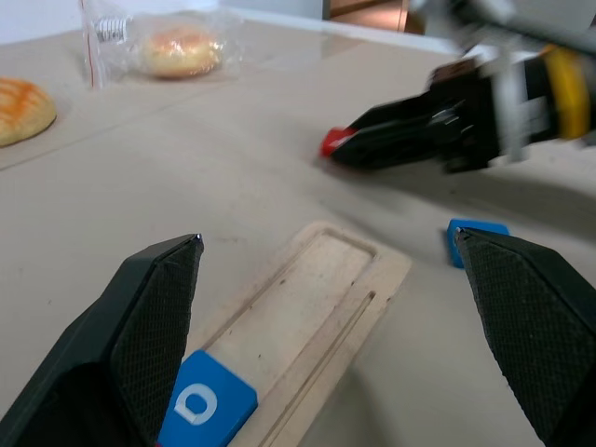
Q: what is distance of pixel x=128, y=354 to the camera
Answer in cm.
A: About 6.1 centimeters
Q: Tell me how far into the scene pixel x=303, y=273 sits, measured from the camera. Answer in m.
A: About 0.175 meters
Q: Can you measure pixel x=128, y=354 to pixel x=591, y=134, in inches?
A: About 8.8 inches
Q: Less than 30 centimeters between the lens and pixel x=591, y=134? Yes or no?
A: Yes
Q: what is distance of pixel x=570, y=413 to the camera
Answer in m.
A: About 0.061 meters
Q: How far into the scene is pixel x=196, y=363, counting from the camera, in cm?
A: About 12.8 centimeters
